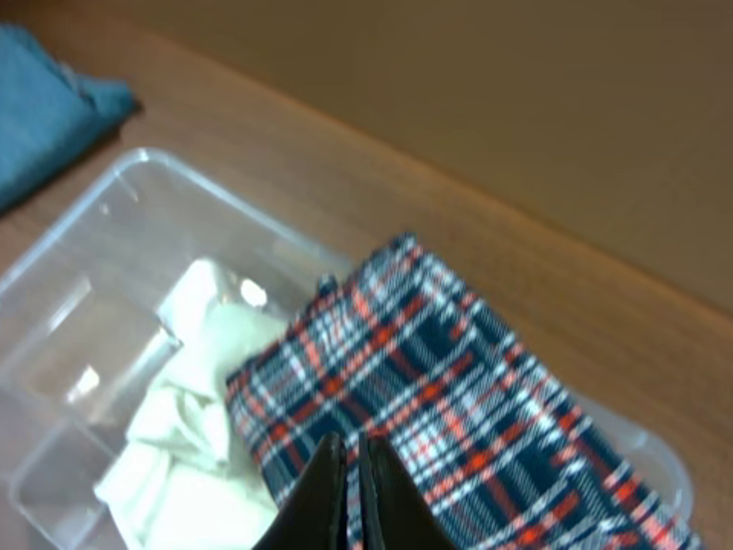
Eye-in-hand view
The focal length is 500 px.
What distance is pixel (602, 485) from the camera at? (Unit: centimeters)
Around 20.9 centimetres
Estimate depth: pixel (367, 228). (Unit: centimeters)
Around 46.3 centimetres
How far off is pixel (367, 228) from pixel (242, 229)? (Unit: centimeters)
Around 15.2 centimetres
what is distance of pixel (313, 526) to the camera
(Unit: centimeters)
Around 5.9 centimetres
What's the camera's distance to pixel (75, 497)? (Unit: centimeters)
Around 36.8 centimetres
How far off is pixel (177, 342) from whoever took this picture? (Unit: centimeters)
Around 41.6 centimetres
